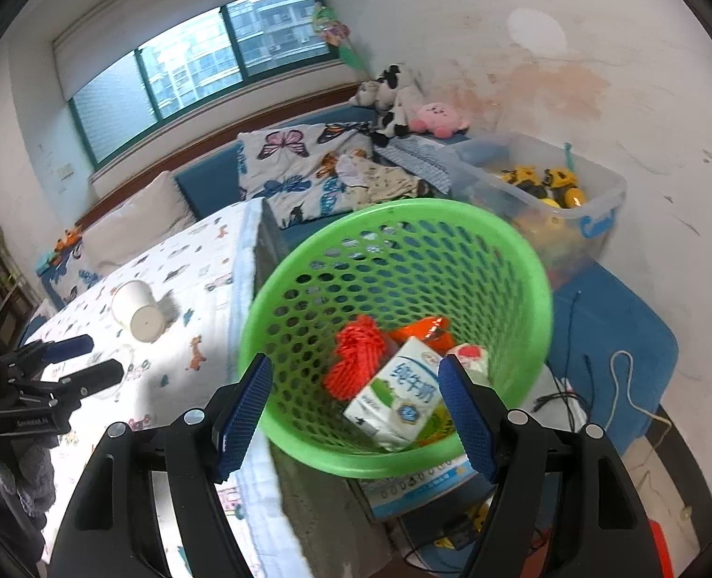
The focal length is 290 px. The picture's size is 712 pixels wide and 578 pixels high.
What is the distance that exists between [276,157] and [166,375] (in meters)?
1.04

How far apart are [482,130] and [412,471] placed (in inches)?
41.84

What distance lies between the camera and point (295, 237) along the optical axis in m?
1.03

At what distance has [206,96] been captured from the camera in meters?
1.50

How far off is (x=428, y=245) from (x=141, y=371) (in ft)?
1.27

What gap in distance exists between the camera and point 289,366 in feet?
0.94

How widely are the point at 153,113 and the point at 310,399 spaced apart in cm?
226.6

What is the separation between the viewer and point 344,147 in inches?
44.04

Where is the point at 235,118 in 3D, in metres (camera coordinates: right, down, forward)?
(-0.798, -1.125, 1.550)

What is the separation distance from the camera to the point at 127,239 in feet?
3.24

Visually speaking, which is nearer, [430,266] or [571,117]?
[430,266]

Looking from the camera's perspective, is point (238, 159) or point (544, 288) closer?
point (544, 288)

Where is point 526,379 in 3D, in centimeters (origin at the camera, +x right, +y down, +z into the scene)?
(10.1, 5.4, 14.5)

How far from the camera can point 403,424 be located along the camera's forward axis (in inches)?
9.01

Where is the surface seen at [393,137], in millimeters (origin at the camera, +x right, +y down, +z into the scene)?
(160, -645, 1107)

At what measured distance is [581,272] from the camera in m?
0.56

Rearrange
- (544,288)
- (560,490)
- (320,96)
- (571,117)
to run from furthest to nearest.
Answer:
(320,96)
(571,117)
(544,288)
(560,490)

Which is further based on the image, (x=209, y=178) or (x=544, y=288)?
(x=209, y=178)

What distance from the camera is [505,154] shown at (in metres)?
0.76

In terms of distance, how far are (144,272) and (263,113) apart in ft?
4.02

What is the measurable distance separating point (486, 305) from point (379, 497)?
0.985 ft

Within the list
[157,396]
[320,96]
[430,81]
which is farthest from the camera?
[320,96]

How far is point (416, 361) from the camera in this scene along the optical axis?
28.3 centimetres
